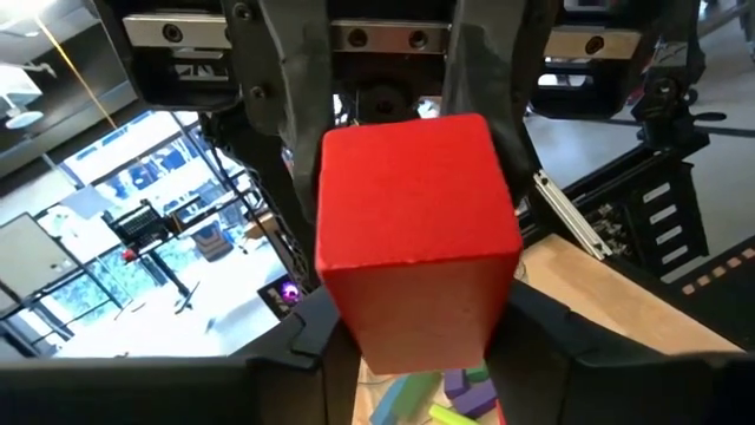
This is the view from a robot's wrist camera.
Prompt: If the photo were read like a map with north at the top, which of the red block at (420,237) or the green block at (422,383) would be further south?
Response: the green block

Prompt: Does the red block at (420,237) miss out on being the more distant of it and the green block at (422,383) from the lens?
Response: yes

